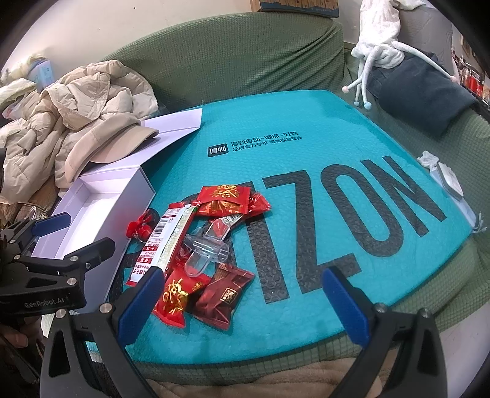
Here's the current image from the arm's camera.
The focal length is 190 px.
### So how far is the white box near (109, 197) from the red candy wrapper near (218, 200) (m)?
Between the white box near (109, 197) and the red candy wrapper near (218, 200), the distance is 0.247 m.

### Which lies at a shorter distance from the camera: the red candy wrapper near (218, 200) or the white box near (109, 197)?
When the red candy wrapper near (218, 200) and the white box near (109, 197) are compared by distance to the camera, the closer is the red candy wrapper.

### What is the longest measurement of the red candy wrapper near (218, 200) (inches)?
The object referred to as the red candy wrapper near (218, 200) is roughly 2.9 in long.

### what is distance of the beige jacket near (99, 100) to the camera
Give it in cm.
The distance from the camera to the beige jacket near (99, 100) is 39.1 cm.

